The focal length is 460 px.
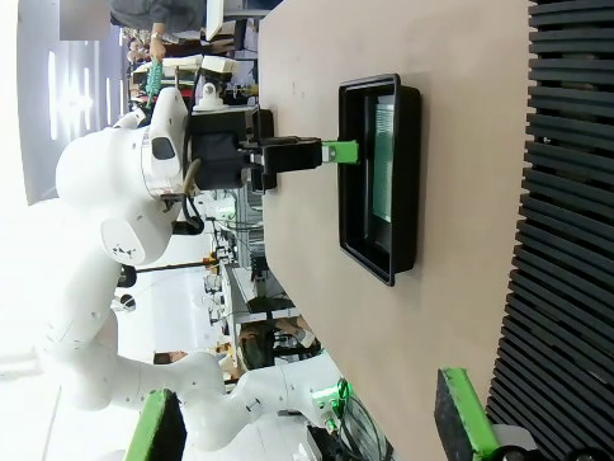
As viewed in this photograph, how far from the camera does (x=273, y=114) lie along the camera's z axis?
0.93 metres

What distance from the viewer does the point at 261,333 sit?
3.10m

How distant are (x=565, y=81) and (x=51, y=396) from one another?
15.043 ft

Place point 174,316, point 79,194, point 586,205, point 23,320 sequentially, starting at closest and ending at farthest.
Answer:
point 586,205, point 79,194, point 174,316, point 23,320

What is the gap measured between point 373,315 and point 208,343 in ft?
7.58

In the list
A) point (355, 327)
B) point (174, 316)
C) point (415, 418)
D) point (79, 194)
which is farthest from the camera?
point (174, 316)

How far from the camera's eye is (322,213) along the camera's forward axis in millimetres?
680

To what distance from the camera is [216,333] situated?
2709 millimetres

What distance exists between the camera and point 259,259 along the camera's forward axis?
106.63 inches

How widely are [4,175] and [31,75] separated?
3.372 feet

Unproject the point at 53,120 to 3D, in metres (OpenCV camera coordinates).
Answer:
(-2.798, -1.264, 4.489)

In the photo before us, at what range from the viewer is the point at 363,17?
0.48 metres

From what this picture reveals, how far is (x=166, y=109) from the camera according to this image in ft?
1.45

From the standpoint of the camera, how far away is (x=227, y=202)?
8.843ft

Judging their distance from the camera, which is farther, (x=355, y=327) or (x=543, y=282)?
(x=355, y=327)

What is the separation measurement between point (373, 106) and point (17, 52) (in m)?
4.17

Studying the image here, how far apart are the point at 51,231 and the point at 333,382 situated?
3678 millimetres

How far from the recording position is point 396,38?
418 mm

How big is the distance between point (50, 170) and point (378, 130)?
4853 millimetres

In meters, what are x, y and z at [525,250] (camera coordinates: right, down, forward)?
(0.130, 0.010, 0.252)

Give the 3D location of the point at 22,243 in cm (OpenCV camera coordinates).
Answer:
(-263.7, 6.5, 370.5)

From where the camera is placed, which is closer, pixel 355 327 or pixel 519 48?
pixel 519 48

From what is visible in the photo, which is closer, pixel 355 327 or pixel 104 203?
pixel 104 203
